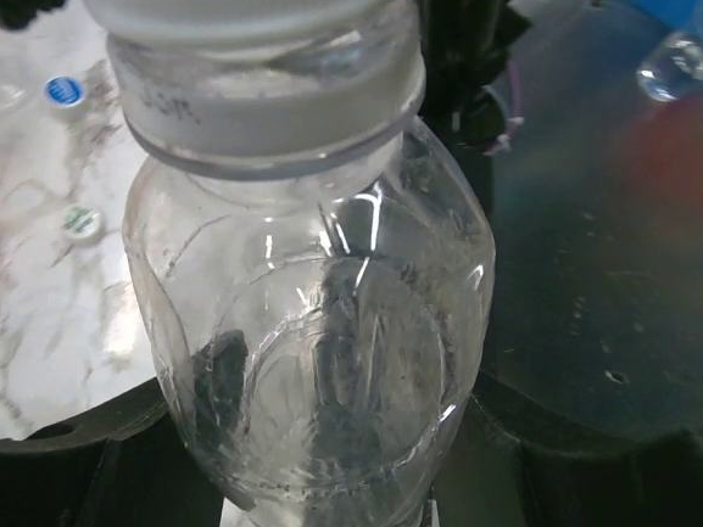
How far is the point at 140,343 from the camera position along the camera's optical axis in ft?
1.089

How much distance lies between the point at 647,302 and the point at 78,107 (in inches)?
22.43

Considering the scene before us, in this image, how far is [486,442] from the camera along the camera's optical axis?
0.074m

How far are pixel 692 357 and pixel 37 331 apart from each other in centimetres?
60.2

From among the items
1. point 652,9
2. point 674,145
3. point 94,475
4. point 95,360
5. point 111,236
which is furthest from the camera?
point 652,9

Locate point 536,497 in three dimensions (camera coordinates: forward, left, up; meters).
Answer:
(0.053, -0.021, -0.027)

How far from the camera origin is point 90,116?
0.380 m

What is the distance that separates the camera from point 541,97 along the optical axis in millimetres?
558

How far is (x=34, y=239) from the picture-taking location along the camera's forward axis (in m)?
0.335

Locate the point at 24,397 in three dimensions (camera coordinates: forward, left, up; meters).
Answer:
(0.300, 0.209, -0.086)

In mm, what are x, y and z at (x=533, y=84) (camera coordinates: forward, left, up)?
(562, -212, 209)

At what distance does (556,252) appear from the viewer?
1.590 ft

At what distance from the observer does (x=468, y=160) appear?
1.602 ft

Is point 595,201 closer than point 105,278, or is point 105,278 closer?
point 105,278

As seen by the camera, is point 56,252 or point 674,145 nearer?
point 56,252

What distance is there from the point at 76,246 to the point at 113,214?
3.5 centimetres

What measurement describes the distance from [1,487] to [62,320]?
1.047ft

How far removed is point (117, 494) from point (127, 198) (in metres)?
0.340

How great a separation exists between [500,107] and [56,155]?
0.427 m

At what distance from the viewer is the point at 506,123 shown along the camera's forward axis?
522 mm

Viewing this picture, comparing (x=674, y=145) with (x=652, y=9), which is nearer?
(x=674, y=145)

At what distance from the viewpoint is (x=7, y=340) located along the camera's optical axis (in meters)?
0.308

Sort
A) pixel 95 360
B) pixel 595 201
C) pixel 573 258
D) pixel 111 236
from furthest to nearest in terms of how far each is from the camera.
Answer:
pixel 595 201, pixel 573 258, pixel 111 236, pixel 95 360
